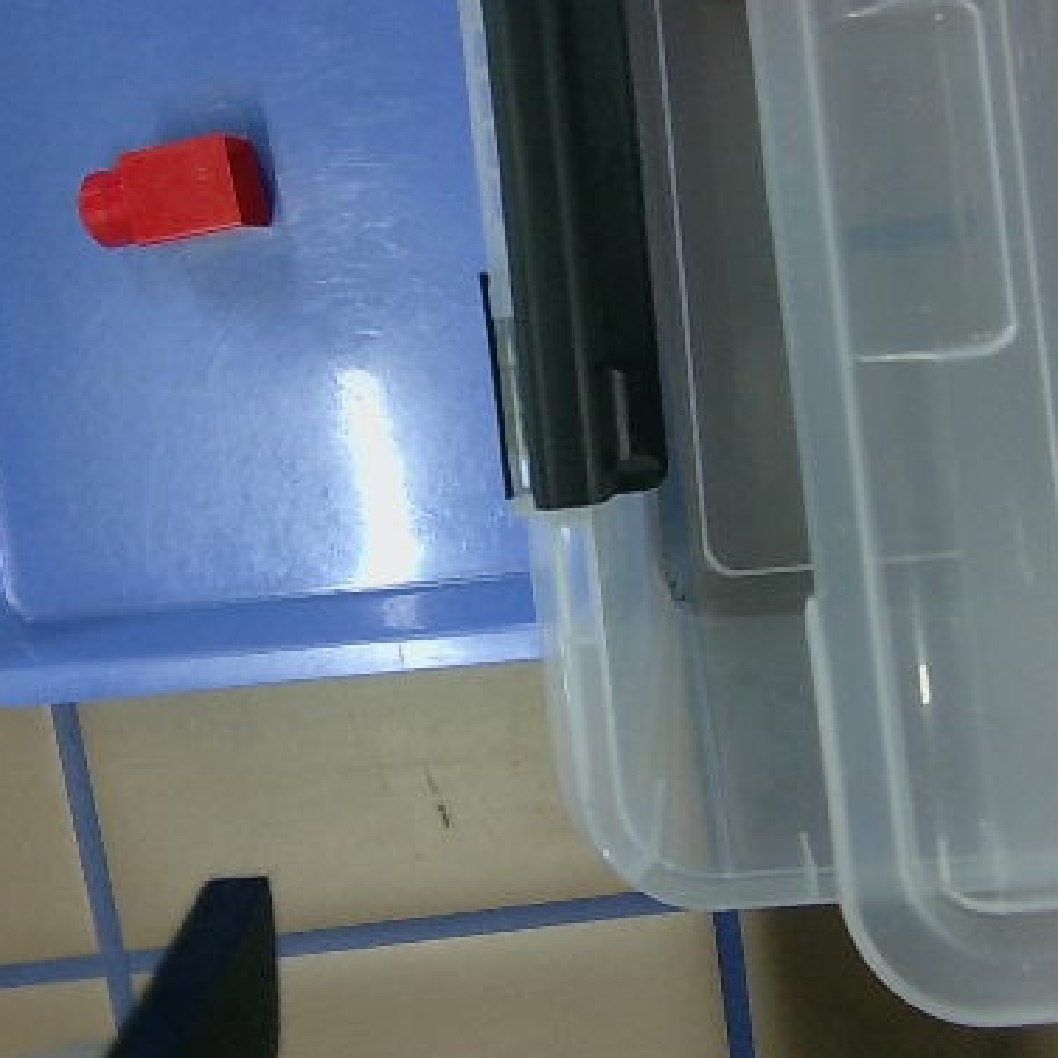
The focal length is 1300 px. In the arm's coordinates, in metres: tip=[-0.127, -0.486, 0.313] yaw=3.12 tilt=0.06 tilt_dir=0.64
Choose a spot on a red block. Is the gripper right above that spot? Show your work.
Red block: at (189, 189)
Spot straight below the gripper: (652, 459)
Error right in the image ≈ -0.154 m
Error up in the image ≈ 0.098 m
Image right, in the arm's axes = (cos(yaw), sin(yaw)) = (cos(3.12), sin(3.12)) = (-1.000, 0.022)
Image up, in the arm's axes = (-sin(yaw), cos(yaw)) = (-0.022, -1.000)
Move = error right * image right + error up * image up = -0.154 * (-1.000, 0.022) + 0.098 * (-0.022, -1.000) = (0.152, -0.101) m
New position = tip + move = (-0.127, -0.486) + (0.152, -0.101) = (0.025, -0.587) m
Length of the move = sqrt(0.152^2 + (-0.101)^2) = 0.182 m
Lined up (within 0.02 m)? 0.182 >= 0.02, so no
